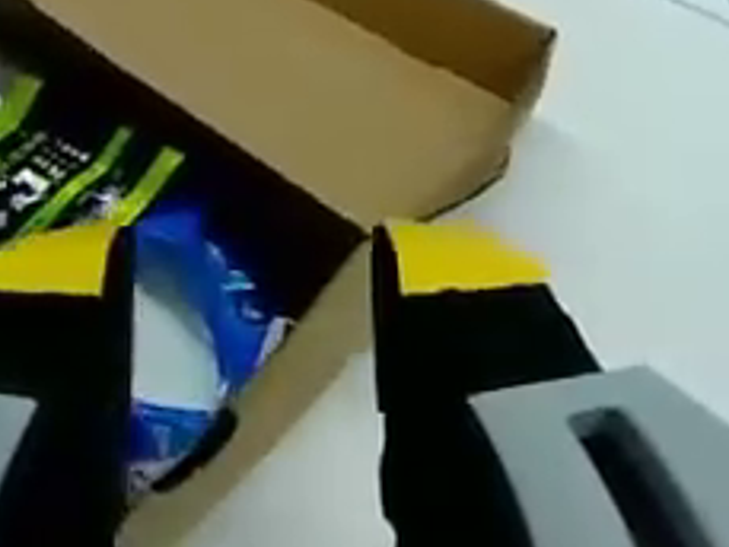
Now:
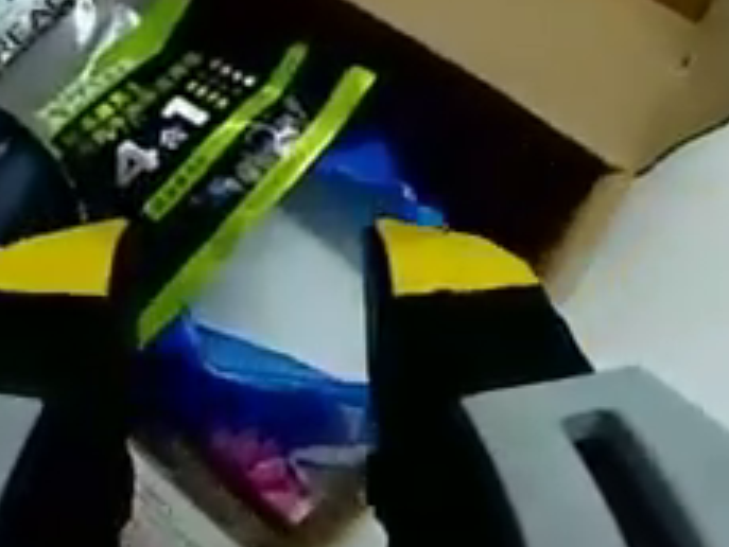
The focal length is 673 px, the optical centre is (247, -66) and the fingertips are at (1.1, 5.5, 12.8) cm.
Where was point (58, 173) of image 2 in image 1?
out of view
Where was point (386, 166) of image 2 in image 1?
[191, 230]
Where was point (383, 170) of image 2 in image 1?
[188, 233]
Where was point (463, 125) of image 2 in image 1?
[252, 198]
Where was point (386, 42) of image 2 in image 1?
[188, 129]
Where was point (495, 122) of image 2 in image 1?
[273, 195]
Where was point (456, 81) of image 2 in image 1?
[240, 161]
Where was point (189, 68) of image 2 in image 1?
[37, 144]
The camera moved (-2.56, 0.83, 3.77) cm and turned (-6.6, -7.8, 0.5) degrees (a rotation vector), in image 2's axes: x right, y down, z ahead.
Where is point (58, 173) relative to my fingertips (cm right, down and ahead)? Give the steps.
Match in image 1: out of view, so can't triangulate
Depth ~ 18.8 cm
Right of the camera ~ -5.7 cm
Down from the camera ~ 7.2 cm
From the fingertips = (right, down, depth) - fingertips = (-5.7, 7.2, 18.8) - (1.1, 5.5, 12.8) = (-6.8, 1.7, 6.0) cm
Between the fingers? no
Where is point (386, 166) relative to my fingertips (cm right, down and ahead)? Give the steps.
Match in image 1: (191, 230)
Lens distortion: too large to triangulate
Depth ~ 16.5 cm
Right of the camera ~ 3.6 cm
Down from the camera ~ 6.1 cm
From the fingertips = (right, down, depth) - fingertips = (3.6, 6.1, 16.5) - (1.1, 5.5, 12.8) = (2.5, 0.6, 3.7) cm
Between the fingers? no
